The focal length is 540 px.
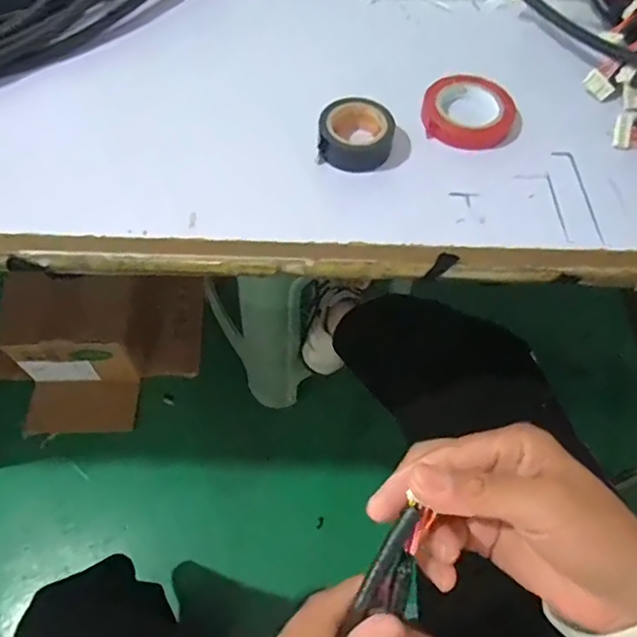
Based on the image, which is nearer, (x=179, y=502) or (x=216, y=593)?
(x=216, y=593)

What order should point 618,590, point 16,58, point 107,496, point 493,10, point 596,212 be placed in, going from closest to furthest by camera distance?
point 618,590 < point 596,212 < point 16,58 < point 493,10 < point 107,496

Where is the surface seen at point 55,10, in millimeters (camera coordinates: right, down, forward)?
(-183, -214, 380)

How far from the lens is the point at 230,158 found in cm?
48.7

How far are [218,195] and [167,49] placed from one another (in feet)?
0.413

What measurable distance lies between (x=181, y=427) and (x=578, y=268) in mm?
870

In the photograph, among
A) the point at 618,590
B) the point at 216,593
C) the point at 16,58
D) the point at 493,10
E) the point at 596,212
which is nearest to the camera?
the point at 618,590

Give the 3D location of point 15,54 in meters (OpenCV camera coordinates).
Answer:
(-0.211, -0.183, 0.379)

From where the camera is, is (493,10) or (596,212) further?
(493,10)

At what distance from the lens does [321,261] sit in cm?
32.3

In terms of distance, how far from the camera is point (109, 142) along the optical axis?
0.464 meters

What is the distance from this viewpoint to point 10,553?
927mm

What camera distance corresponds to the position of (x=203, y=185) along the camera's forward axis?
49.0cm

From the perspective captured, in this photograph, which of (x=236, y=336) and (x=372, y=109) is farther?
(x=236, y=336)

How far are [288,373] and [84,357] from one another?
1.243ft

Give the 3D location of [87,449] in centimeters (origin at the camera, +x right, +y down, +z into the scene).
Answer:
(-43.9, 24.9, 103.5)

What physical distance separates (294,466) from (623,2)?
836 millimetres

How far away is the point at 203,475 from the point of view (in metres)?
1.012

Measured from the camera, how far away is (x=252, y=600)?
35.20 inches

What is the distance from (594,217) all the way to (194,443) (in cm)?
87.0

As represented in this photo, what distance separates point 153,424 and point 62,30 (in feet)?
2.609

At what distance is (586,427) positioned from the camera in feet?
3.408

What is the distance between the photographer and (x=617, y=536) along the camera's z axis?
21.9 cm
